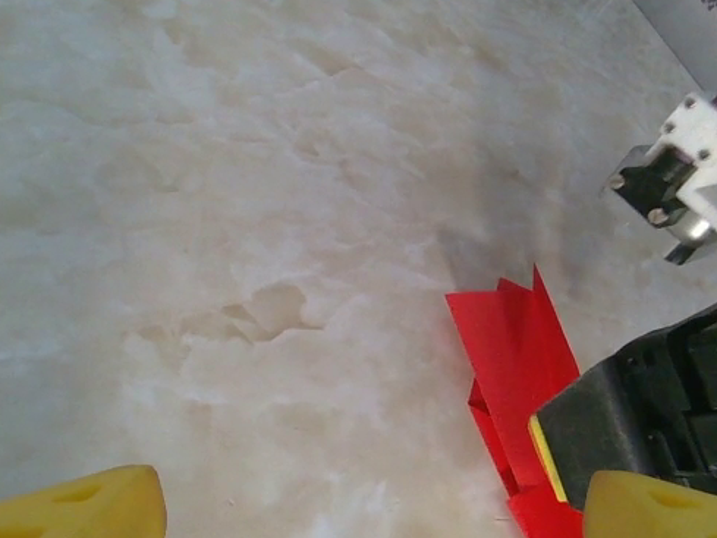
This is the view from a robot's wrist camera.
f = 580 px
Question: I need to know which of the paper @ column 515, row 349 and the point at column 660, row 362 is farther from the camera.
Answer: The paper @ column 515, row 349

